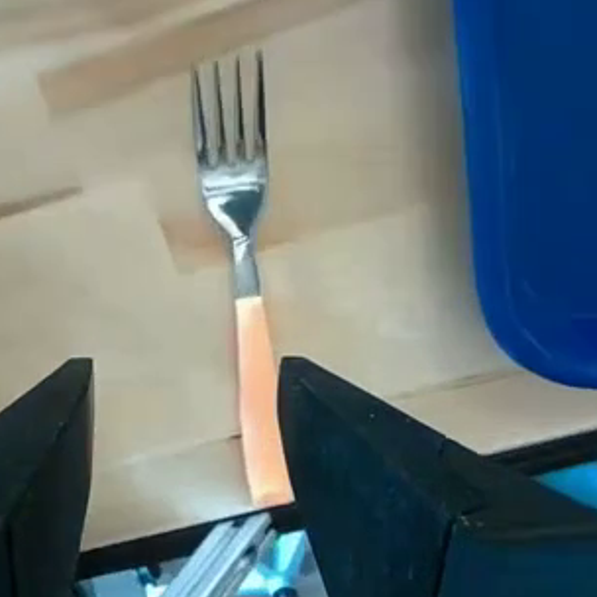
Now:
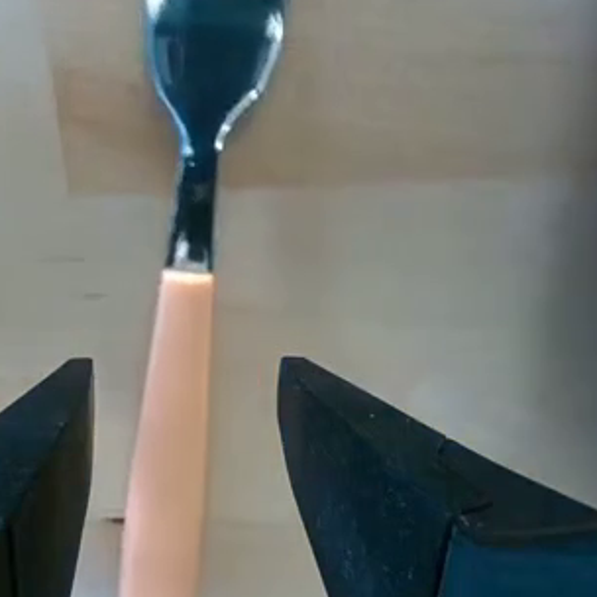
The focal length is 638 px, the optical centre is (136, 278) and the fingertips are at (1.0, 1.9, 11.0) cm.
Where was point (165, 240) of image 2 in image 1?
[233, 285]
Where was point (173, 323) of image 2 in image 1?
[245, 325]
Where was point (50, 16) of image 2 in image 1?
[153, 197]
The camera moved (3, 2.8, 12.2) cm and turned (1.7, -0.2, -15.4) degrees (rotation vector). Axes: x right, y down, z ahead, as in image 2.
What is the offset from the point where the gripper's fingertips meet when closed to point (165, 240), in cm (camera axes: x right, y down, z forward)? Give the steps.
In image 1: (233, 285)
Lens distortion: small
With the camera's turn undone = (233, 285) rotated by (-1.7, 0.2, 15.4) degrees = (228, 330)
Shift in y = 330 - 240 = 90 px
Pixels from centre = 330 - 278 = 52 px
Depth = (focal length · move down - pixels from centre · move ahead) / shift = (638 · 2.8 - 52 · 12.2) / 90 = (1786.4 - 634.4) / 90 = 1152 / 90 = 12.8 cm
Right of the camera = (x - centre x) · depth / focal length = (165 - 136) · 12.8 / 638 = 0.6 cm
Down from the camera = (y - centre y) · depth / focal length = (240 - 278) · 12.8 / 638 = -0.8 cm
Offset = (right, down, depth) - fingertips = (0.6, -0.8, 12.8) - (1.0, 1.9, 11.0) = (-0.4, -2.7, 1.8) cm
Would the fingertips close on that exact spot? no
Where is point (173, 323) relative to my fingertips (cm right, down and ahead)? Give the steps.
In image 1: (245, 325)
Lens distortion: small
With the camera's turn undone = (245, 325) rotated by (-1.7, 0.2, 15.4) degrees = (229, 372)
Shift in x = 229 - 173 = 56 px
Pixels from centre = 229 - 136 = 93 px
Depth = (focal length · move right - pixels from centre · move ahead) / shift = (638 · 3 - 93 · 12.2) / 56 = (1914 - 1134.6) / 56 = 779.4 / 56 = 13.9 cm
Right of the camera = (x - centre x) · depth / focal length = (173 - 136) · 13.9 / 638 = 0.8 cm
Down from the camera = (y - centre y) · depth / focal length = (323 - 278) · 13.9 / 638 = 1.0 cm
Offset = (right, down, depth) - fingertips = (0.8, 1.0, 13.9) - (1.0, 1.9, 11.0) = (-0.2, -0.9, 2.9) cm
Would the fingertips close on that exact spot? no
